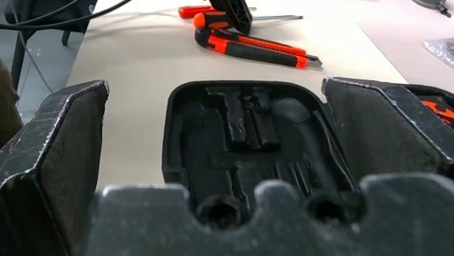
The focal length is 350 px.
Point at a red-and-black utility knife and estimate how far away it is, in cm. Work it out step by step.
Pixel: (235, 45)
Edges: (195, 35), (320, 64)
Apparent size = √((320 - 195)² + (64 - 35)²) = 128 px
Physical size ≈ 15.1 cm
Depth = focal length × physical size / apparent size = 350 × 15.1 / 128 = 41.3 cm
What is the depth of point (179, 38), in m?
0.441
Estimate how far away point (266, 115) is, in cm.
30.8
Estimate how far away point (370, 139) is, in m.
0.078
